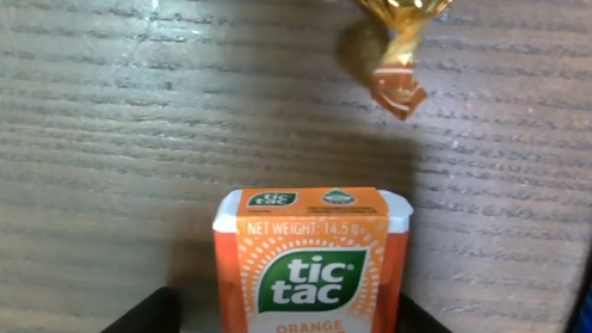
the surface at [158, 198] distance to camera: 8.4 centimeters
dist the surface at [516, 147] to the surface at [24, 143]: 10.3 centimeters
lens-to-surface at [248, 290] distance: 7.3 centimeters
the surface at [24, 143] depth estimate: 7.8 centimeters
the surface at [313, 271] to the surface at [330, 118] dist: 3.1 centimeters
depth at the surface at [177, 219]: 8.6 centimeters
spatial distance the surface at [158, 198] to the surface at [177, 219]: 0.6 centimeters
